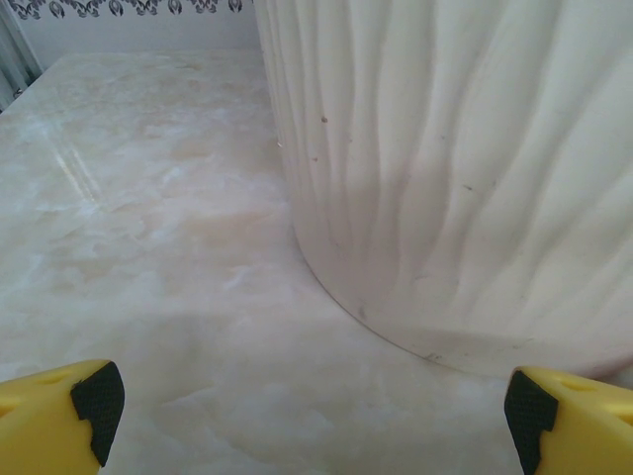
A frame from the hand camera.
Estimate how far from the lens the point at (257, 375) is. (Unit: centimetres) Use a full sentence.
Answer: Seen from the camera, the point at (257, 375) lies at a depth of 16.9 centimetres.
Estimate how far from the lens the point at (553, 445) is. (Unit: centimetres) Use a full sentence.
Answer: Seen from the camera, the point at (553, 445) lies at a depth of 7.7 centimetres.
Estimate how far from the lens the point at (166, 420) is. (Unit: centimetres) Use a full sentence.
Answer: Seen from the camera, the point at (166, 420) lies at a depth of 15.7 centimetres.
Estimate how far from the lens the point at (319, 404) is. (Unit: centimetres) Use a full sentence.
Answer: Seen from the camera, the point at (319, 404) lies at a depth of 16.0 centimetres.
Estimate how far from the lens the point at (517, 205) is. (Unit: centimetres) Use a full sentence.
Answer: Seen from the camera, the point at (517, 205) lies at a depth of 8.9 centimetres.
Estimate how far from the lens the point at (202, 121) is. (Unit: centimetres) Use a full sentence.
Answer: Seen from the camera, the point at (202, 121) lies at a depth of 31.1 centimetres.
